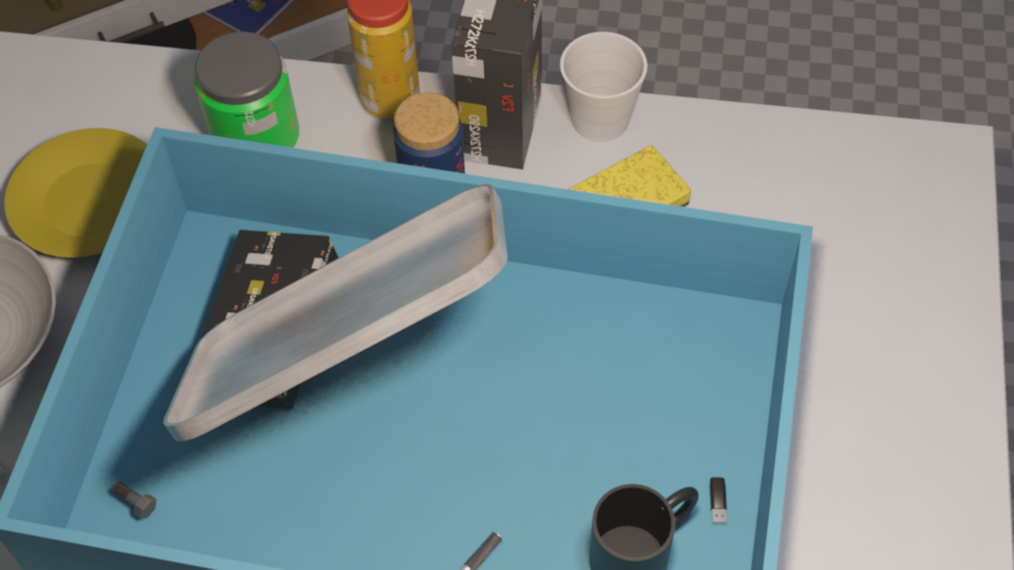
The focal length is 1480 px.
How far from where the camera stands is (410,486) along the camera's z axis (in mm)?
1284

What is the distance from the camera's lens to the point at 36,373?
1354 millimetres

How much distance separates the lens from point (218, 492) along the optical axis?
50.56 inches

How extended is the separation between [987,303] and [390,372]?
0.559 metres

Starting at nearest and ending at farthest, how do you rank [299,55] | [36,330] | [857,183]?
[36,330], [857,183], [299,55]

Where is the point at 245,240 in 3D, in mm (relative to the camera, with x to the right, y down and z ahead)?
(-244, -42, 1380)

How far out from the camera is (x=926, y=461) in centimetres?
129.2

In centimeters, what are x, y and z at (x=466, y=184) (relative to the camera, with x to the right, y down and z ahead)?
(-3.6, -8.9, 131.5)

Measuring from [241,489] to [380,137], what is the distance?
1.318 ft

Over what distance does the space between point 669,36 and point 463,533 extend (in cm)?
159.3

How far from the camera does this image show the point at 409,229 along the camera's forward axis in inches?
50.99

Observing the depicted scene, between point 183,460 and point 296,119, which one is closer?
point 183,460

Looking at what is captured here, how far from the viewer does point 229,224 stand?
4.709 ft

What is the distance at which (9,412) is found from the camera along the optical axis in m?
1.333

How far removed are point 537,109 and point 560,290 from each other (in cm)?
21.7

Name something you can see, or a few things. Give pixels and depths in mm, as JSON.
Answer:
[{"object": "plug", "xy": [718, 500], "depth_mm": 1264}, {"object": "box", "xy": [497, 78], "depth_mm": 1357}]

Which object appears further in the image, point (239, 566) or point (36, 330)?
point (36, 330)

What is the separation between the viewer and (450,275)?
3.724 ft
